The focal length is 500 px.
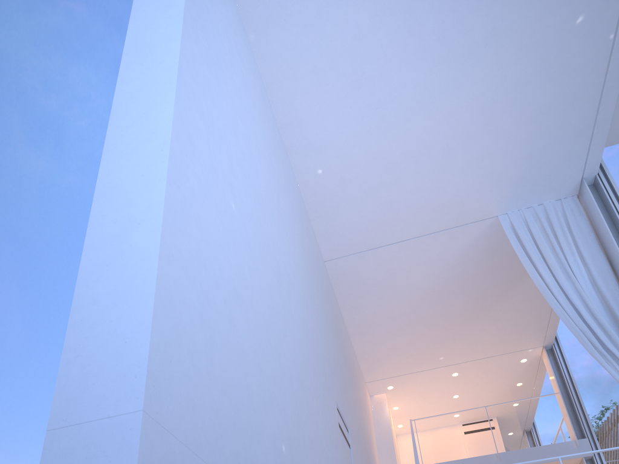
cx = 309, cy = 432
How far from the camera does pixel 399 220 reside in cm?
338

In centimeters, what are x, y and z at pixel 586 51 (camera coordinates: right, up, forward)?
(141, 194, 253)

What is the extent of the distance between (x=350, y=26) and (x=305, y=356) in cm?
160

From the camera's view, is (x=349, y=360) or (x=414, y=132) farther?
(x=349, y=360)

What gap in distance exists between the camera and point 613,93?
8.94 ft

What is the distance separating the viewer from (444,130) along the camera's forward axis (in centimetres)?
284

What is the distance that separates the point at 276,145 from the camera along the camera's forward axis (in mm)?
2588

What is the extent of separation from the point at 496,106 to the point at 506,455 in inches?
107

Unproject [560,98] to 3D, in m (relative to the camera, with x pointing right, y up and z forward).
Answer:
(1.38, 1.83, 2.73)

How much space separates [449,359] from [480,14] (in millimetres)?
2861

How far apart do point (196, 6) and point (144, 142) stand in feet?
2.59

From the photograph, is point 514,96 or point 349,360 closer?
point 514,96

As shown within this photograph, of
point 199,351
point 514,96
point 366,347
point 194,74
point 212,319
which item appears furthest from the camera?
point 366,347

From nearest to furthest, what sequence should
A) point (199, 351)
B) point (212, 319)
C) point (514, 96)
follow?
point (199, 351)
point (212, 319)
point (514, 96)

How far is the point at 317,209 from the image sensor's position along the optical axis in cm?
325

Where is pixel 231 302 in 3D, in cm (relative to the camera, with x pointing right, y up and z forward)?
(-22, 36, 140)

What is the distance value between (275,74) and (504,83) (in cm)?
121

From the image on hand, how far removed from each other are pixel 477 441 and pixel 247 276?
16.1ft

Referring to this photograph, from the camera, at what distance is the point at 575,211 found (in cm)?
322

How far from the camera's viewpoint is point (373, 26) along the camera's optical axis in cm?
237

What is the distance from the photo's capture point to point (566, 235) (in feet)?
10.4

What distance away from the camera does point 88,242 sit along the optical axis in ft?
3.57

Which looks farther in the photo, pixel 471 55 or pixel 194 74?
pixel 471 55
